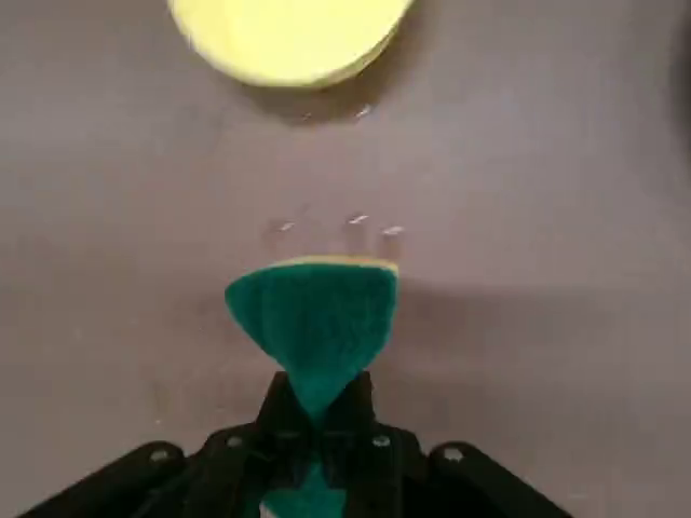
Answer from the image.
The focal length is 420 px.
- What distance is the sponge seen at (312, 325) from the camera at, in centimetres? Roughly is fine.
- 13 centimetres
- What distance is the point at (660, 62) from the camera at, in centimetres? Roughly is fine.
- 20 centimetres
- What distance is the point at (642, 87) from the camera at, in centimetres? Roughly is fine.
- 20 centimetres
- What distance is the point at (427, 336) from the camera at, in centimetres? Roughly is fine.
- 23 centimetres
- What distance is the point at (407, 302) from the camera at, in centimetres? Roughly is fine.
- 23 centimetres
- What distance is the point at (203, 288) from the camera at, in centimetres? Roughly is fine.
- 25 centimetres
